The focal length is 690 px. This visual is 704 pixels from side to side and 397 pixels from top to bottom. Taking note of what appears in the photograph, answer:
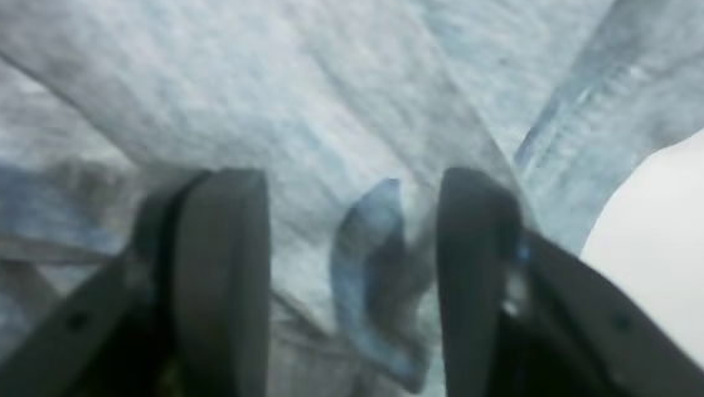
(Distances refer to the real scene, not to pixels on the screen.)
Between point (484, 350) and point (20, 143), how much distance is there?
92 mm

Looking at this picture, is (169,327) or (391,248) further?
(391,248)

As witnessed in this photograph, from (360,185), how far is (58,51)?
0.213 feet

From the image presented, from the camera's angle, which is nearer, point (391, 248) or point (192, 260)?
point (192, 260)

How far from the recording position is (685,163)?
186mm

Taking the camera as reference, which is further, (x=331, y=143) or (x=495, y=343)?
(x=331, y=143)

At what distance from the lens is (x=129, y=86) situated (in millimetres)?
141

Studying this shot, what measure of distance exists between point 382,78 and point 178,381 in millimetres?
86

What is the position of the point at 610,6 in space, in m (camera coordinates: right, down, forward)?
(0.059, -0.043, 0.157)

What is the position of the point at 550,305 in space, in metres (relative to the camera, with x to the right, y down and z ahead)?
(0.024, 0.013, 0.080)

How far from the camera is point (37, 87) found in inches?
5.16

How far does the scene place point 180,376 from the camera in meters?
0.088

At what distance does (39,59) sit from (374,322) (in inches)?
3.42

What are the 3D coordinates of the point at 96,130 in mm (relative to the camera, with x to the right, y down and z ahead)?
(-48, -12, 135)

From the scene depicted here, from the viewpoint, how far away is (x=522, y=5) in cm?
15.5

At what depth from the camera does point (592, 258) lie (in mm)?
188

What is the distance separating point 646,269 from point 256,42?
12.5cm

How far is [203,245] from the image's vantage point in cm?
8.7

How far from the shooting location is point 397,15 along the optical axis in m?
0.150

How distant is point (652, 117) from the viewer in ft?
0.497

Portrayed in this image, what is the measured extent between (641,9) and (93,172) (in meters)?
0.122
